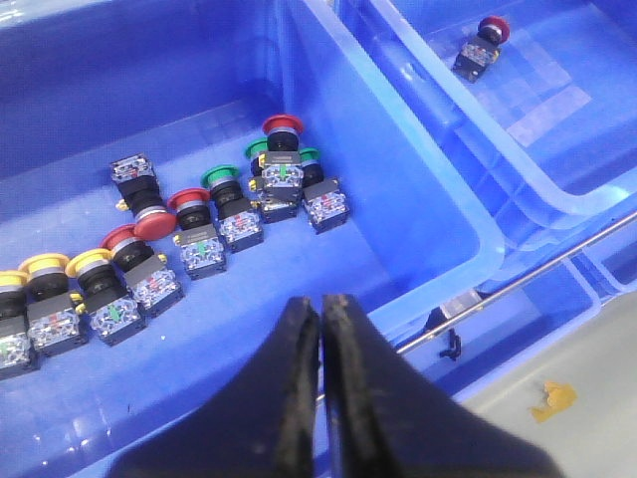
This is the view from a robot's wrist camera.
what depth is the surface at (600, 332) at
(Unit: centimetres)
128.9 cm
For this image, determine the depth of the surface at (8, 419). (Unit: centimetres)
37.0 cm
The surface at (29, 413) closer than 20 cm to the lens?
no
